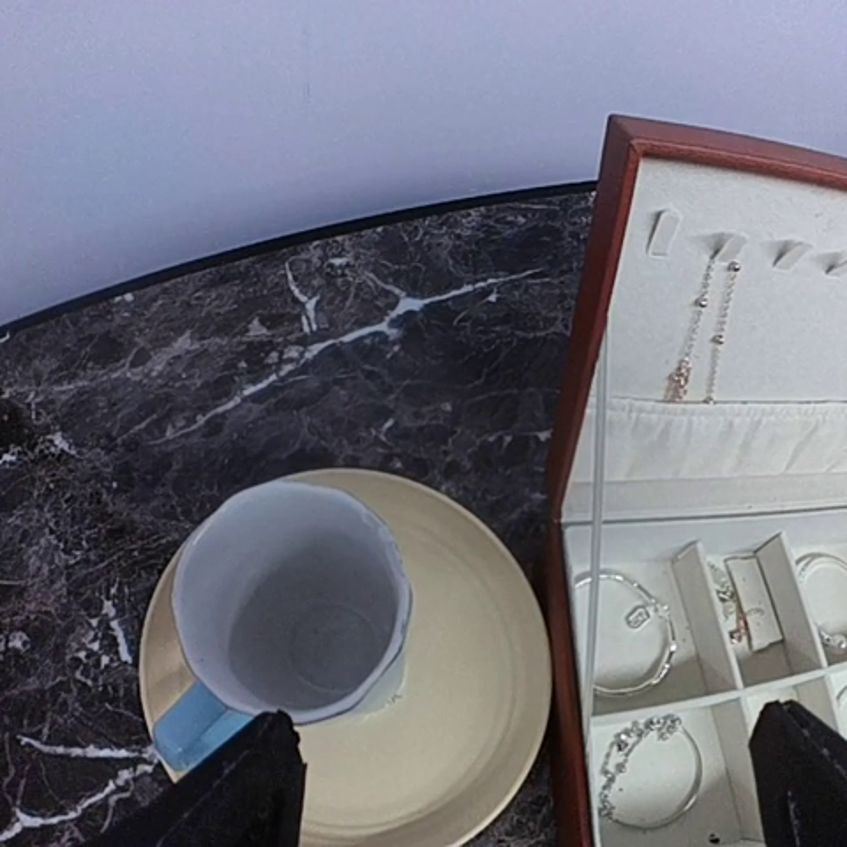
Question: For the mug to end up horizontally centred in the image, which way sideways does it need to move?
Answer: Right.

Question: Find the box at pixel column 803, row 322 in the image. Is the mug to the right or left of it?
Answer: Left.

Question: Would a person carrying the beige saucer at pixel column 419, row 772 over to the box at pixel column 803, row 322 have to move it toward the right or the left side of the photo?
Answer: Right.

